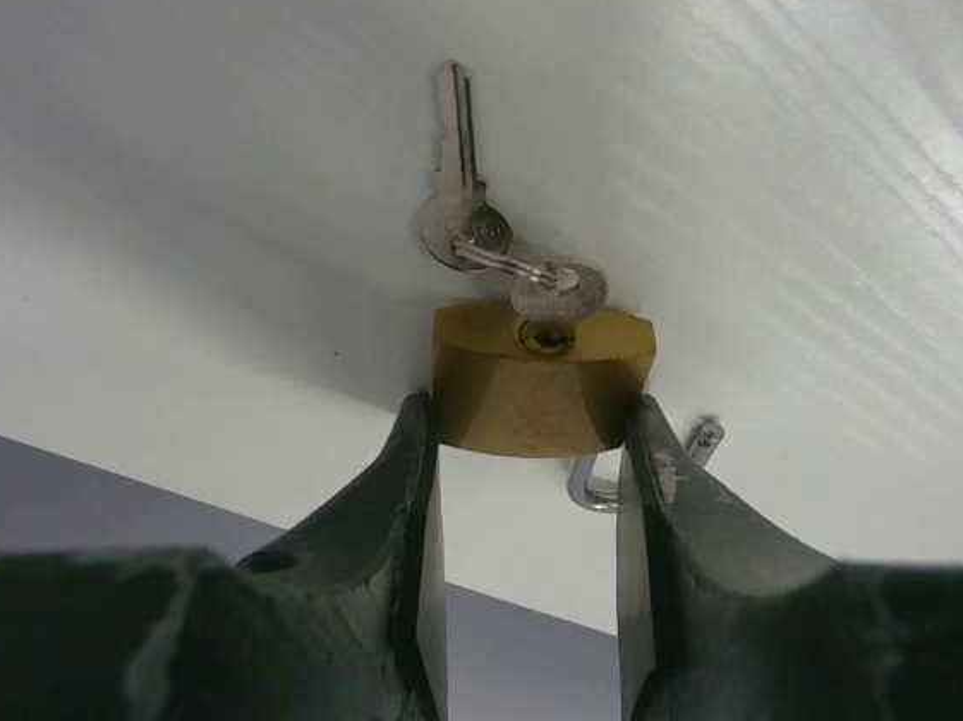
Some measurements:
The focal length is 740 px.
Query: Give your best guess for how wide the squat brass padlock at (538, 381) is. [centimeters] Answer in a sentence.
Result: Edge to edge, the squat brass padlock at (538, 381) spans 3.6 cm.
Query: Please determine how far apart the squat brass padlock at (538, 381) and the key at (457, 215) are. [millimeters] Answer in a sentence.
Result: A string stretched from the squat brass padlock at (538, 381) to the key at (457, 215) would measure 29 mm.
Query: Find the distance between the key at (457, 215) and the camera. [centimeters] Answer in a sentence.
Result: The range from the camera to the key at (457, 215) is 11.5 cm.
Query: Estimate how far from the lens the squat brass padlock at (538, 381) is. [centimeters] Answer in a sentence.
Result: In this image, the depth of the squat brass padlock at (538, 381) is roughly 11.9 cm.
